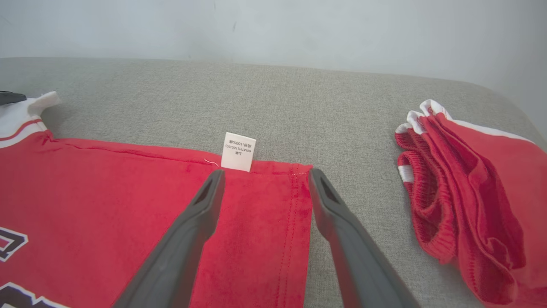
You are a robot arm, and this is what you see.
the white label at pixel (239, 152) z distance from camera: 18 centimetres.
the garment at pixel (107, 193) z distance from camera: 18 centimetres.
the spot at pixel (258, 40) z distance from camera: 43 centimetres.
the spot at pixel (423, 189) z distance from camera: 17 centimetres.
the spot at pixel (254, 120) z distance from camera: 23 centimetres.
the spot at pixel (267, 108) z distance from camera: 25 centimetres.
